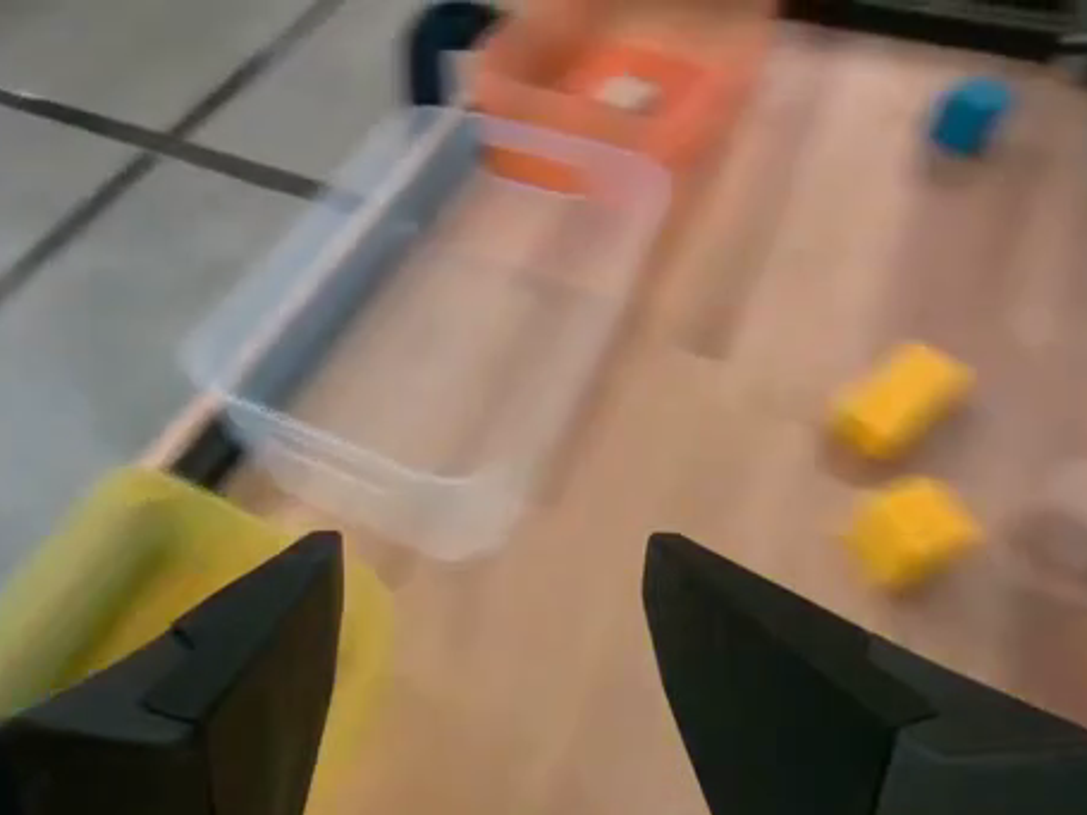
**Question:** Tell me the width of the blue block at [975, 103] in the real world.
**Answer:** 0.032 m

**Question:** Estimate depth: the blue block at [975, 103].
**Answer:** 0.438 m

